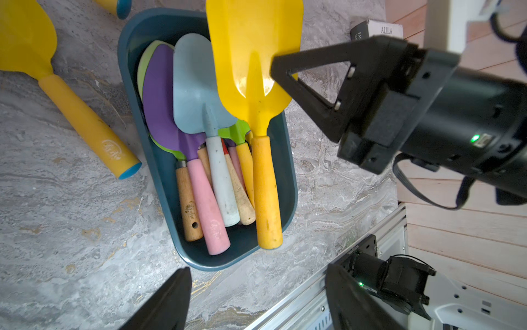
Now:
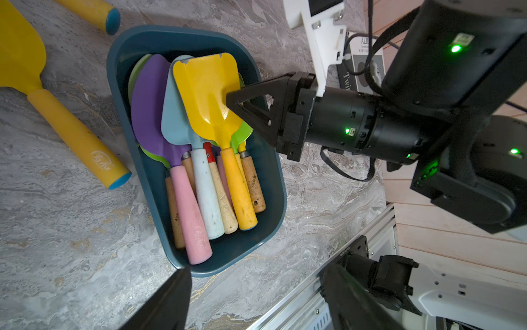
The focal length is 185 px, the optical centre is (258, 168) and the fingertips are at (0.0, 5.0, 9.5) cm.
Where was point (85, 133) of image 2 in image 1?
[96, 121]
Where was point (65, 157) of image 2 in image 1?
[76, 145]
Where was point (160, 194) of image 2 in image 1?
[170, 185]
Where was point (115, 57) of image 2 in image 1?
[126, 41]
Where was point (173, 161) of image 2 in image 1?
[188, 150]
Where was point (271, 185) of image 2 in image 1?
[284, 179]
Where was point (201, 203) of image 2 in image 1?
[216, 193]
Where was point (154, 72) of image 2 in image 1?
[162, 61]
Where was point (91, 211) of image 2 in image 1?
[102, 201]
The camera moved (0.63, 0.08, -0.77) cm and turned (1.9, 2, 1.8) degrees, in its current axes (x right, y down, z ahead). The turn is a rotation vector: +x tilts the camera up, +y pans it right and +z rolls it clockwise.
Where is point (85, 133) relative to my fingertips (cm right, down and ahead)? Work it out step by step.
Same point in image 1: (96, 121)
Lens distortion: small
Corrected for the turn = (96, 121) rotated by (-1.9, -2, -1.8) degrees = (84, 131)
Shift in y = 131 − 133 = -2 px, too small to triangulate
Depth ≈ 17.6 cm
Right of the camera = (x − centre x) × depth ÷ focal length = (85 − 258) × 17.6 ÷ 185 = -16.5 cm
Down from the camera = (y − centre y) × depth ÷ focal length = (133 − 168) × 17.6 ÷ 185 = -3.3 cm
Offset = (right, down, depth) − fingertips = (-16.5, -3.3, 17.6) − (0.0, 5.0, 9.5) = (-16.5, -8.3, 8.1) cm
Between the fingers? no
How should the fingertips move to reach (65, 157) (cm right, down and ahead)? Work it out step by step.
Same point in image 1: (76, 145)
Lens distortion: small
Corrected for the turn = (76, 145) rotated by (-1.9, -2, -1.8) degrees = (63, 156)
Shift in x = 63 − 65 = -2 px, too small to triangulate
Depth ≈ 18.5 cm
Right of the camera = (x − centre x) × depth ÷ focal length = (65 − 258) × 18.5 ÷ 185 = -19.3 cm
Down from the camera = (y − centre y) × depth ÷ focal length = (157 − 168) × 18.5 ÷ 185 = -1.1 cm
Offset = (right, down, depth) − fingertips = (-19.3, -1.1, 18.5) − (0.0, 5.0, 9.5) = (-19.3, -6.1, 9.0) cm
Between the fingers? no
